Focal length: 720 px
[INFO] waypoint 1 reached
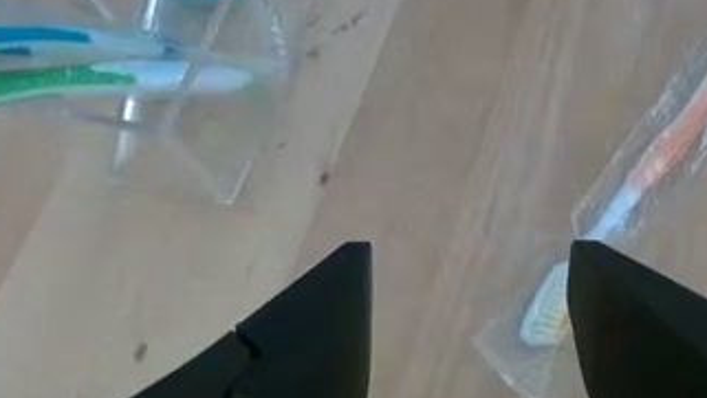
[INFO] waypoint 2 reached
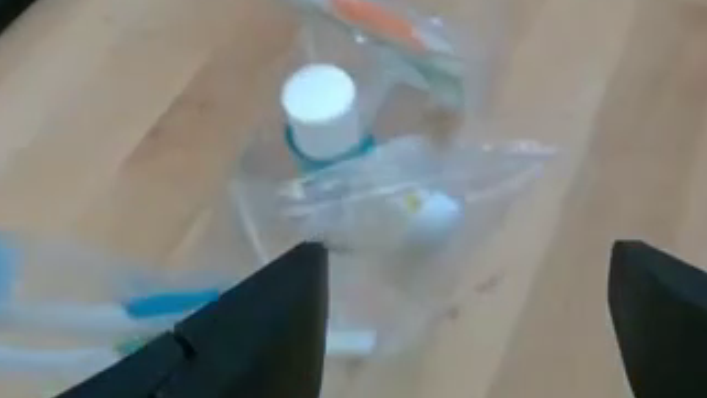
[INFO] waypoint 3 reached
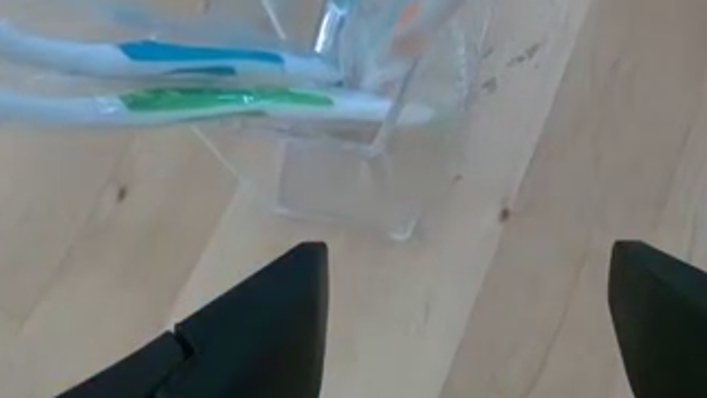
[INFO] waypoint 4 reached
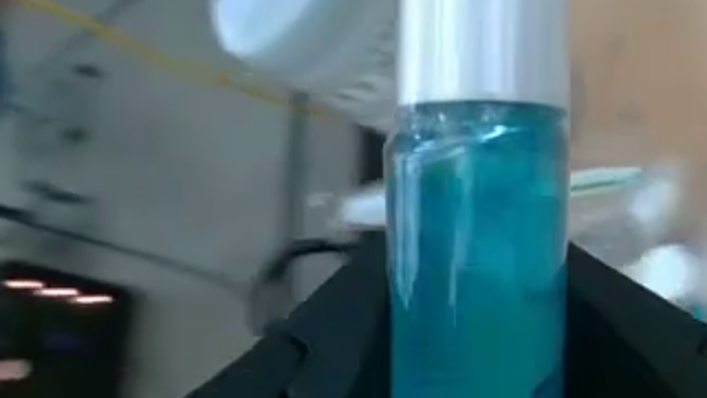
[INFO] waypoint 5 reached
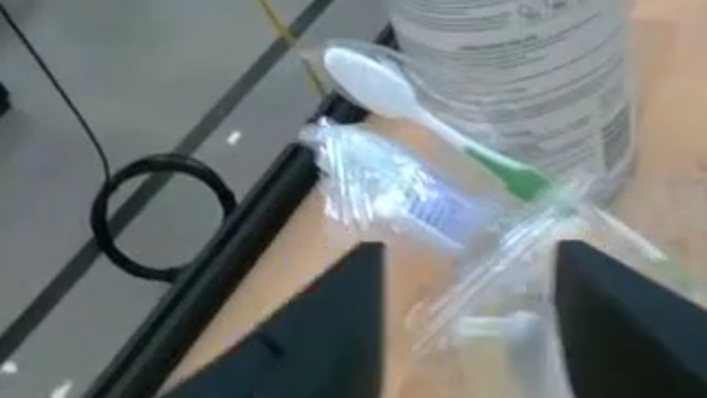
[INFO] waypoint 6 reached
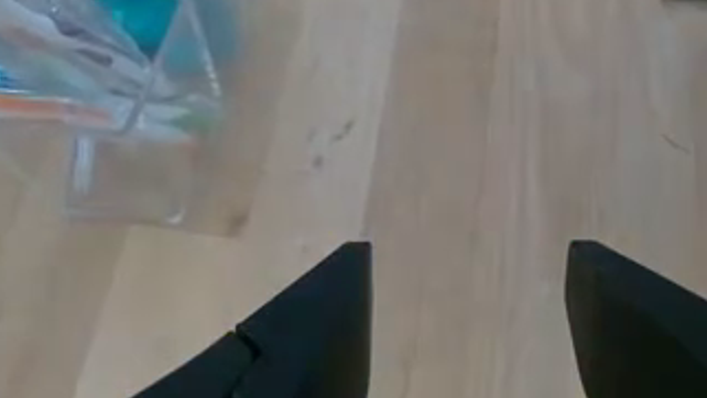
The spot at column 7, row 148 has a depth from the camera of 31.0cm.
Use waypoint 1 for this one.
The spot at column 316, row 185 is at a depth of 25.6cm.
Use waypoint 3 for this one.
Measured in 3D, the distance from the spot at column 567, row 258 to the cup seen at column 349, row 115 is 8.6cm.
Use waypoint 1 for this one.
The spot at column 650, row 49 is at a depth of 26.0cm.
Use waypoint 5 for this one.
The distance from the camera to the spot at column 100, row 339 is 153.9cm.
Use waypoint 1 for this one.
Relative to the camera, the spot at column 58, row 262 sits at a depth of 25.7cm.
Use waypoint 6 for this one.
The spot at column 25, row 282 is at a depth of 28.8cm.
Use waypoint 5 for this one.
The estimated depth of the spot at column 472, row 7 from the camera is 25.2cm.
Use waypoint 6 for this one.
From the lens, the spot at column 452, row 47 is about 32.7cm away.
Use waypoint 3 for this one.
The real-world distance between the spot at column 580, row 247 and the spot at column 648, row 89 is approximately 6.4cm.
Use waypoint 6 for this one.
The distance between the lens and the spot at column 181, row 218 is 29.7cm.
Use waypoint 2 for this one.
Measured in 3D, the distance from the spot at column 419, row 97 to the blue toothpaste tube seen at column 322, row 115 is 12.9cm.
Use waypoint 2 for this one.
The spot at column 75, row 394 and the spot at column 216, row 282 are 23.0cm apart.
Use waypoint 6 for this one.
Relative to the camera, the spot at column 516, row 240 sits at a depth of 29.1cm.
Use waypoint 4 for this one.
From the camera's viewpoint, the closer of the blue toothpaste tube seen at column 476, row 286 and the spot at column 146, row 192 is the blue toothpaste tube seen at column 476, row 286.
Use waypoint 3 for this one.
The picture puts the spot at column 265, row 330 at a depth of 7.8cm.
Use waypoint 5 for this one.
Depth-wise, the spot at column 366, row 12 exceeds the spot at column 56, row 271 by 34.0cm.
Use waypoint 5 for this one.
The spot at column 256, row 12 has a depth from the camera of 223.9cm.
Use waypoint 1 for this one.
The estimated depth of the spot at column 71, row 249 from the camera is 25.8cm.
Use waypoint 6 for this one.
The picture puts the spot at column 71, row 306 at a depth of 28.4cm.
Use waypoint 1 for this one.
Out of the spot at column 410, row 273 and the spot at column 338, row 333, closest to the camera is the spot at column 338, row 333.
